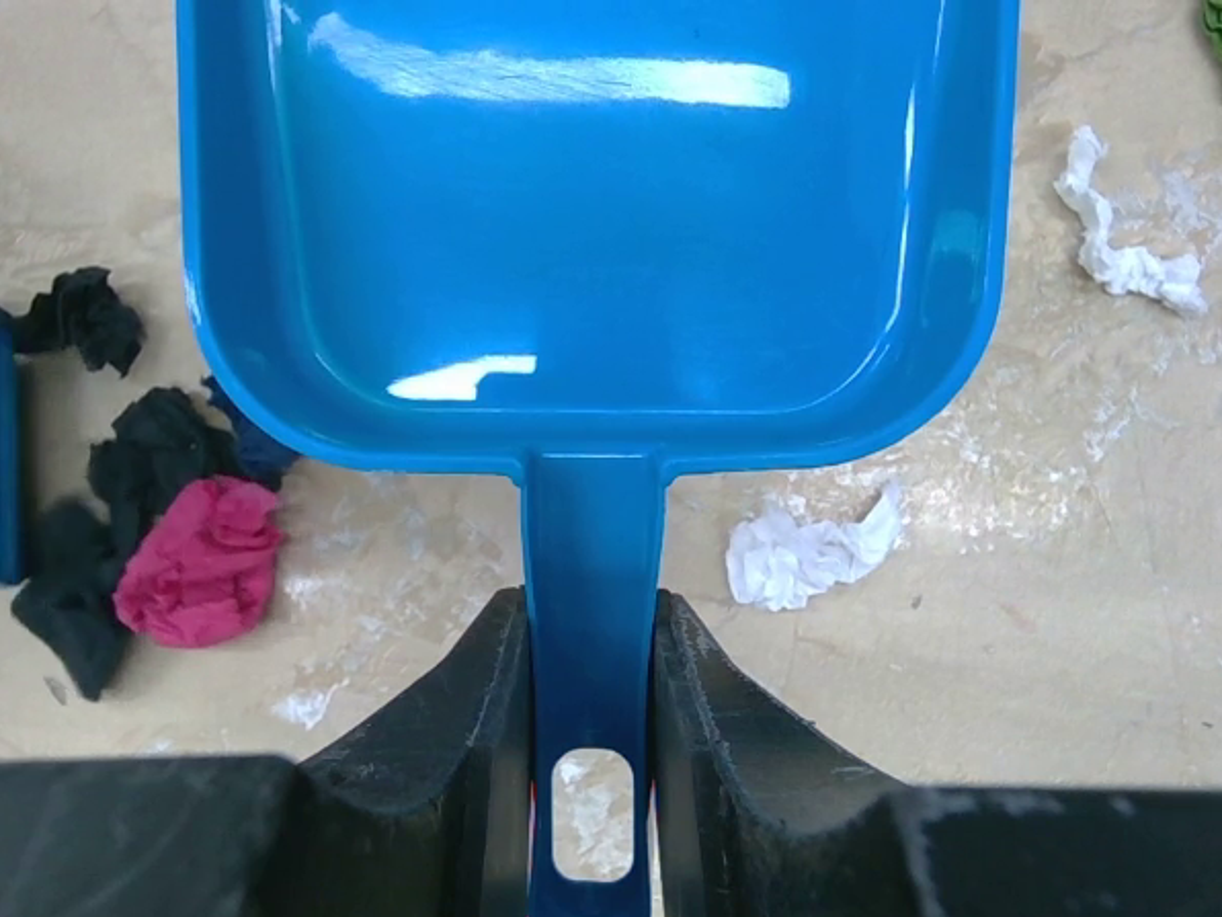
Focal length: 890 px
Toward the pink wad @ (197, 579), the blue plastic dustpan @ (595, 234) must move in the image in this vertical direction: down.
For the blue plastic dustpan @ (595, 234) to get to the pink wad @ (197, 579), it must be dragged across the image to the left.
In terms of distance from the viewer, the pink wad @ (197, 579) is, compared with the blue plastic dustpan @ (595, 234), farther.
